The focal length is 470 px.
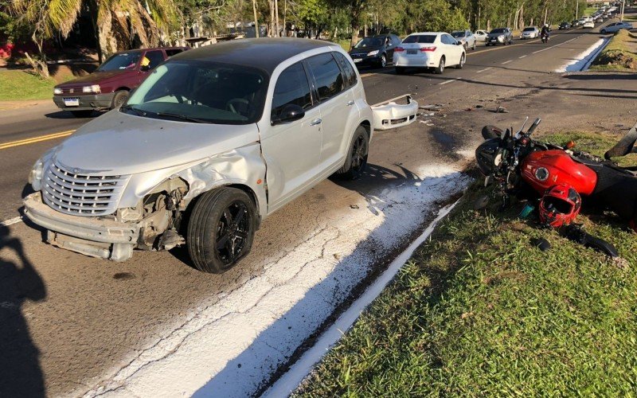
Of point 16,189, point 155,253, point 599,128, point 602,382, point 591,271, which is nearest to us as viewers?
point 602,382

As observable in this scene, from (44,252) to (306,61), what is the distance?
3.41 meters

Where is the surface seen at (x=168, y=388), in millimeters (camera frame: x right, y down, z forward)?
(-960, 1210, 3033)

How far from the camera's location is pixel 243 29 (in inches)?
2135

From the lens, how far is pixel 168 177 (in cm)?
383

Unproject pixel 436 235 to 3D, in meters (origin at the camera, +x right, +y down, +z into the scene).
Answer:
(1.20, 0.37, 4.79)

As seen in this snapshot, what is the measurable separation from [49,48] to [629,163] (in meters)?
34.5

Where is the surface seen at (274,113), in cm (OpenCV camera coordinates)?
(-44, -86, 475)

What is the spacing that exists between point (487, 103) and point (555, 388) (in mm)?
11764

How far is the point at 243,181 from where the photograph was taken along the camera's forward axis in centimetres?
425

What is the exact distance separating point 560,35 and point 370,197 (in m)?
64.3

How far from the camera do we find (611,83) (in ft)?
52.7

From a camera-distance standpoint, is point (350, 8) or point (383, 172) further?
point (350, 8)

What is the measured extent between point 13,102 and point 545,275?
18969 millimetres

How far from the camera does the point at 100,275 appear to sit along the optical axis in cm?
427

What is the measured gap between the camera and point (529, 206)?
14.2 ft

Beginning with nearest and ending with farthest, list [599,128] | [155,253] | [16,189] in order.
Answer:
[155,253], [16,189], [599,128]

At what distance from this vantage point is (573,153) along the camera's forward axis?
4488 mm

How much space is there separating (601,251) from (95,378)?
3906mm

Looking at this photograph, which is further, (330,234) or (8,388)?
(330,234)

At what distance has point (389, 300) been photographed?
3.55 m

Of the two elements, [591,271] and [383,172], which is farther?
[383,172]

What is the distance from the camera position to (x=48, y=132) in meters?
10.6
